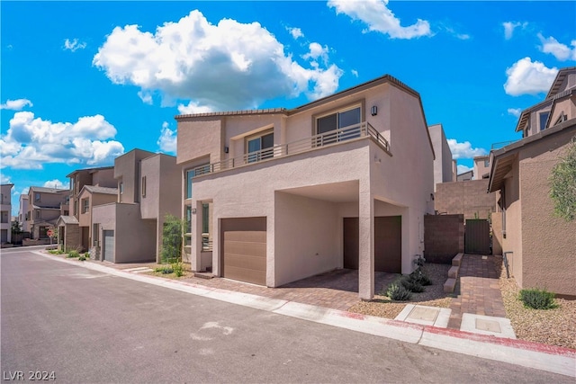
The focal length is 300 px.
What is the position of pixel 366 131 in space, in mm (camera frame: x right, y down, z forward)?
(2459, -1883, 9258)

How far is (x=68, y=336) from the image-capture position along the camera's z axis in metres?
6.61

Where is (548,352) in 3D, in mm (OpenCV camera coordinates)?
(4781, 2956, 5441)

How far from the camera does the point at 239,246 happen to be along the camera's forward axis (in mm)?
12781

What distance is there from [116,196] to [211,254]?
19299 mm

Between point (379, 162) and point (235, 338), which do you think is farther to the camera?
point (379, 162)

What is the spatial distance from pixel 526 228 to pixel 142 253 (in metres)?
23.4

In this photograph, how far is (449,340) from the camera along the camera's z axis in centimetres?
612

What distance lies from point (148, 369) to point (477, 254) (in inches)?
679

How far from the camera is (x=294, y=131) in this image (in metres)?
13.7

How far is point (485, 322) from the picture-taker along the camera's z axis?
274 inches

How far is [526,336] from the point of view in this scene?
6.07m

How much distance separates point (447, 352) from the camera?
561 cm

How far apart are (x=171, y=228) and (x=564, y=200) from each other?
18.0 m

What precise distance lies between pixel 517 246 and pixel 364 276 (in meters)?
5.18

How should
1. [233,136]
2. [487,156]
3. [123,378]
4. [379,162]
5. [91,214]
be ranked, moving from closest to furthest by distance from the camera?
[123,378], [379,162], [233,136], [91,214], [487,156]

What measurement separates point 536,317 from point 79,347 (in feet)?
33.0

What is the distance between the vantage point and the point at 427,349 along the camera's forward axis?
19.0 ft

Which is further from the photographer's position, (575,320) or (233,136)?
(233,136)

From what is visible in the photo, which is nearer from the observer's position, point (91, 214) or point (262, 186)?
point (262, 186)

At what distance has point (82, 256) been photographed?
84.5 ft

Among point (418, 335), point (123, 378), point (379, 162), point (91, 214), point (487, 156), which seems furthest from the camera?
point (487, 156)

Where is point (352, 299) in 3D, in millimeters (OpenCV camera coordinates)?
(2023, 3366, 9320)
